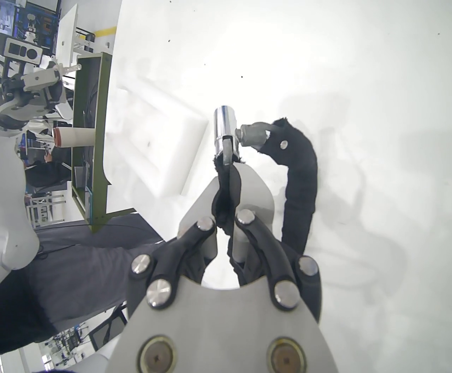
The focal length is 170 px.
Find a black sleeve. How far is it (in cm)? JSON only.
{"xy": [300, 176], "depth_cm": 18.6}
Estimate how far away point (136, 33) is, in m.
0.372
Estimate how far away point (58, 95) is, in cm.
24.2
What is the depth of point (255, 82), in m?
0.222
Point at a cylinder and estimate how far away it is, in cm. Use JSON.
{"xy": [65, 136], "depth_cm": 59.1}
